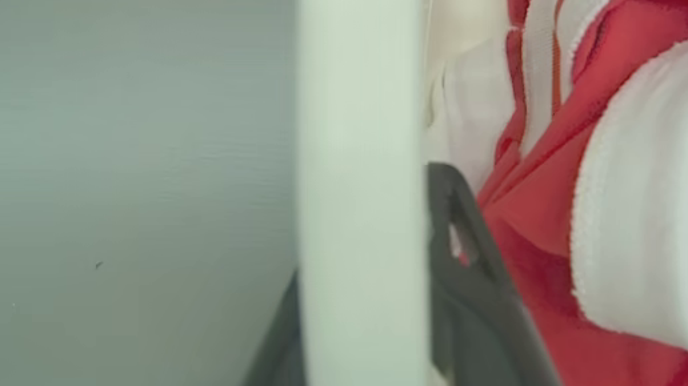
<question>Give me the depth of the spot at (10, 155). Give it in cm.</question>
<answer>~32.7 centimetres.</answer>
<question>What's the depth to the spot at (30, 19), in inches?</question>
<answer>~12.7 inches.</answer>
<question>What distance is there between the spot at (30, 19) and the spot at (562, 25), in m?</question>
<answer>~0.272 metres.</answer>
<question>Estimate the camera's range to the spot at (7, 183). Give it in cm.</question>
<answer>~32.7 centimetres.</answer>
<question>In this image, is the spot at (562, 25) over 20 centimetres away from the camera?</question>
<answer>No.</answer>
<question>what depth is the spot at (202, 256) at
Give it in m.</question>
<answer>~0.327 metres.</answer>
